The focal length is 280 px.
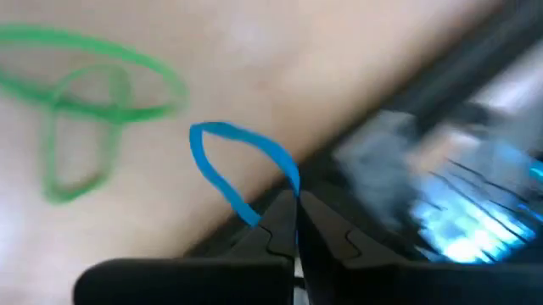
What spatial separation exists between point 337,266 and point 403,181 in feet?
0.653

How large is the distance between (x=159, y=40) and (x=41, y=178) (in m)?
0.086

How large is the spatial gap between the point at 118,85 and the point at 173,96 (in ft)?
0.078

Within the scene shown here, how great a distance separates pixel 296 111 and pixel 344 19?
2.27 inches

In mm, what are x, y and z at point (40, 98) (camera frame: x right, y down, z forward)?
(-93, -22, 109)

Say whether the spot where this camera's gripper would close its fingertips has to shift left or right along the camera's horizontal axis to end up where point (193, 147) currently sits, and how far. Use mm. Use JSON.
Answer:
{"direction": "left", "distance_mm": 55}

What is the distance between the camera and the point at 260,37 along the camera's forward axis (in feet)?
0.441

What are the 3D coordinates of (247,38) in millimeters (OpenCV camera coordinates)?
(-12, -56, 132)

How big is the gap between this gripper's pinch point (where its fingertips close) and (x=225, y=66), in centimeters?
7.5

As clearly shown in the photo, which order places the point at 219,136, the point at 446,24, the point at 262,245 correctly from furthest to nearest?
the point at 446,24 → the point at 219,136 → the point at 262,245

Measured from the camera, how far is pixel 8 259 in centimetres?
14.5

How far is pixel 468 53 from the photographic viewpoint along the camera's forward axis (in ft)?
0.632

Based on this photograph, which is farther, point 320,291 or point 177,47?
point 177,47

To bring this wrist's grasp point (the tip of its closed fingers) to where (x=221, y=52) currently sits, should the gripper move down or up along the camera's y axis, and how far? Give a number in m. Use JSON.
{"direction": "up", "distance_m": 0.067}

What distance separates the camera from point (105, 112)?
0.122m

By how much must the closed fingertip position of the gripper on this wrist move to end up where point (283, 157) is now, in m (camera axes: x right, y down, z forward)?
(-0.003, -0.017, 0.084)

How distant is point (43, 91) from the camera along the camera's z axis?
10.8 cm

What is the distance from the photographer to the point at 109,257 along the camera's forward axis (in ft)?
0.577

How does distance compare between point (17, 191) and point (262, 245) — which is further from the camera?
point (17, 191)

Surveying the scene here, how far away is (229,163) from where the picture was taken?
0.569 ft

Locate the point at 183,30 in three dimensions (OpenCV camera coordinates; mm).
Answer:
(-38, -53, 117)

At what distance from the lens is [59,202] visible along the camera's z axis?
0.138 metres

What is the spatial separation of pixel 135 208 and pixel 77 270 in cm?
5.8

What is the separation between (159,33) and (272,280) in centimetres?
11.4

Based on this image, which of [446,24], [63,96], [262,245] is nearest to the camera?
[262,245]

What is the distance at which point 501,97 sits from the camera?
261mm

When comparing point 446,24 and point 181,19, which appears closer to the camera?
point 181,19
